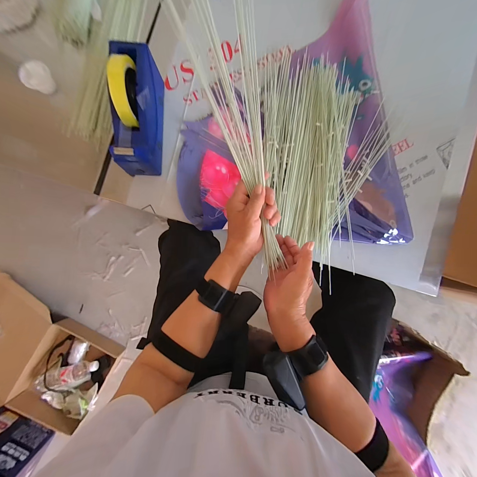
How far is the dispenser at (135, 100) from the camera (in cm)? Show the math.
Opposite edges: (135, 42), (135, 175)
Physical size ≈ 24.2 cm
Size in pixels = 175 - 42 = 133 px
Focal length ≈ 210 px
Distance from the camera = focal length · physical size / size in pixels = 210 · 24.2 / 133 = 38.2 cm
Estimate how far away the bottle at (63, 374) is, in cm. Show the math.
Opposite edges: (34, 384), (98, 368)
Physical size ≈ 25.5 cm
Size in pixels = √((98 - 34)² + (384 - 368)²) = 66 px
Distance from the camera = focal length · physical size / size in pixels = 210 · 25.5 / 66 = 81.1 cm
